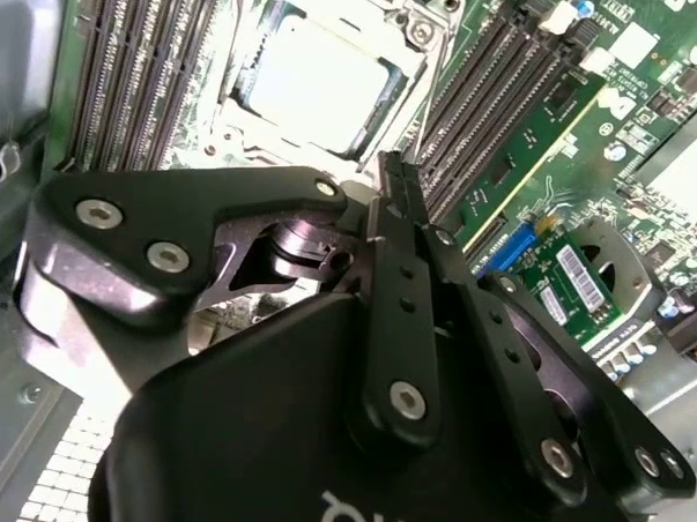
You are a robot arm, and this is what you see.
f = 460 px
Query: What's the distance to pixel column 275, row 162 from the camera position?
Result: 19.0 cm
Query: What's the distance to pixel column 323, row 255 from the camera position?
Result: 12.1 cm
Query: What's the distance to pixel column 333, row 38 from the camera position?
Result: 15.7 cm
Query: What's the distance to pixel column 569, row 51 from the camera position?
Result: 15.1 cm
